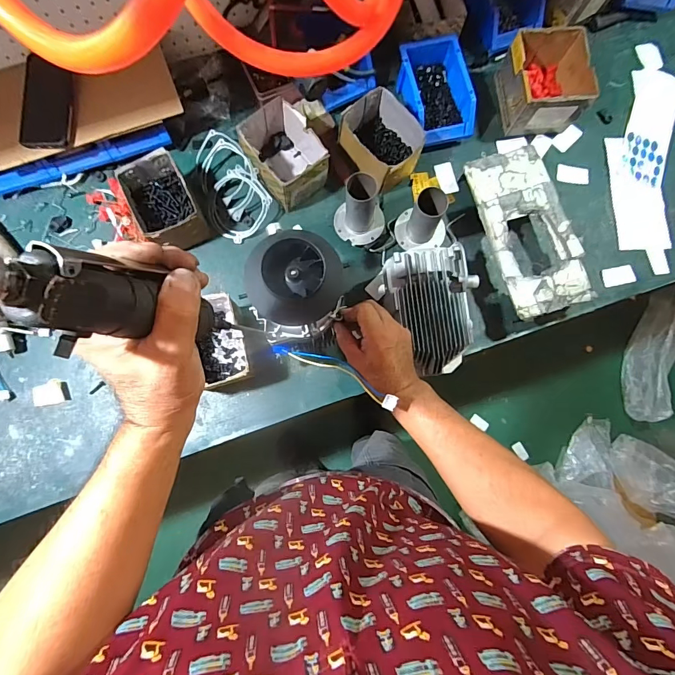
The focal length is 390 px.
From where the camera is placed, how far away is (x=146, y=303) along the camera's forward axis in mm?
240

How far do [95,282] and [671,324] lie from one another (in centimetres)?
177.2

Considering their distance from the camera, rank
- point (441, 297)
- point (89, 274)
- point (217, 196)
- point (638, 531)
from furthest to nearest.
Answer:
point (638, 531), point (217, 196), point (441, 297), point (89, 274)

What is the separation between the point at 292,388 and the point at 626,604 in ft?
1.798

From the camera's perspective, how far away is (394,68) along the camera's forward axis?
2.653 ft

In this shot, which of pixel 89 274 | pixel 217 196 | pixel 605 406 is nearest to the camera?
pixel 89 274

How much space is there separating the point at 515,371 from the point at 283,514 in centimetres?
132.6

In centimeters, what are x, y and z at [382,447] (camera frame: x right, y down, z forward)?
(9.1, 22.0, 78.7)

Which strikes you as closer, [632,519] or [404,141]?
[404,141]

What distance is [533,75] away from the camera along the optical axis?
0.794 meters

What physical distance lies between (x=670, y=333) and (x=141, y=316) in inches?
68.45

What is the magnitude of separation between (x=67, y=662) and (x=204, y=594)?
0.353 ft

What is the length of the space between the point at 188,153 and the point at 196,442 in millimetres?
555

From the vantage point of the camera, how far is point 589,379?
1.492 meters

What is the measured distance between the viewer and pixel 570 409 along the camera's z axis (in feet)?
4.808

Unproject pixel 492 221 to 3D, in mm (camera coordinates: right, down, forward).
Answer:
(284, -213, 718)

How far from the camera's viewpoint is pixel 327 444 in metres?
1.376

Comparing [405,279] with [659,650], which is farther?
[405,279]

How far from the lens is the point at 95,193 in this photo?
0.744 meters

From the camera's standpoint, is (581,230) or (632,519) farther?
(632,519)

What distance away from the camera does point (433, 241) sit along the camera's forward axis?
2.466 ft

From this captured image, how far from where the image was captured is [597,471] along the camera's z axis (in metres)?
1.403

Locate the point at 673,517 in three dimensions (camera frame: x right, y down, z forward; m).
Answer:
(1.151, 0.618, 1.346)
